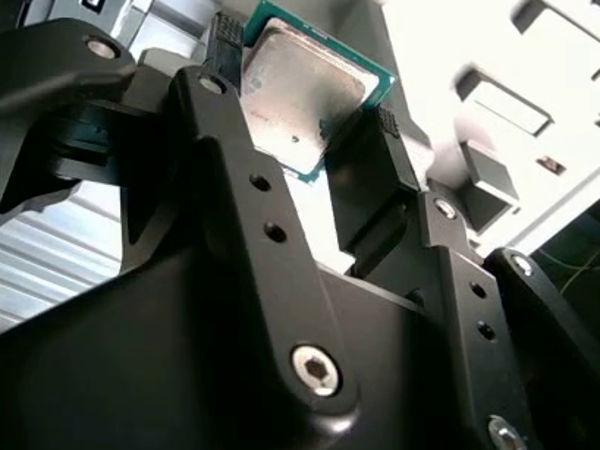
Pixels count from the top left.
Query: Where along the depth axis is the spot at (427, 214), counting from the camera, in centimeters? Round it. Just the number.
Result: 12
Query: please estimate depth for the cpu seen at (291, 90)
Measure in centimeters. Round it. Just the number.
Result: 15
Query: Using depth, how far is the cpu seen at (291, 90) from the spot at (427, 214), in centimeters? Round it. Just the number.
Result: 5
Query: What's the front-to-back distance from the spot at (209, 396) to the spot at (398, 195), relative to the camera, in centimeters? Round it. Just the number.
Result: 7
